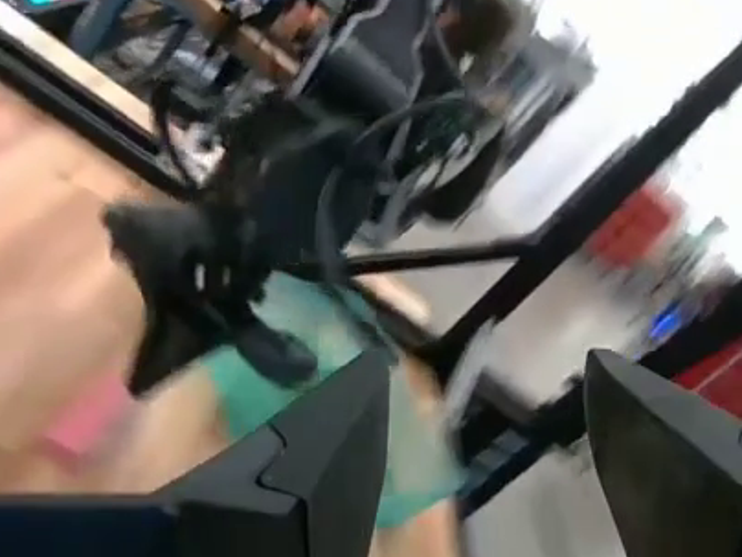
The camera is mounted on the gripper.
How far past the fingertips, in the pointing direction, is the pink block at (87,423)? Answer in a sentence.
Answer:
Ignoring sideways offset, the pink block at (87,423) is ahead of the fingertips along the tool axis by 24.8 cm.
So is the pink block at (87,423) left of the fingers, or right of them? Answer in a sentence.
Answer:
Relative to the end effector, the pink block at (87,423) falls on the left.
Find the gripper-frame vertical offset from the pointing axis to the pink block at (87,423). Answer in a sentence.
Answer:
The up/down offset of the pink block at (87,423) from the tool axis, in the end effector's frame, is 17.8 cm down.
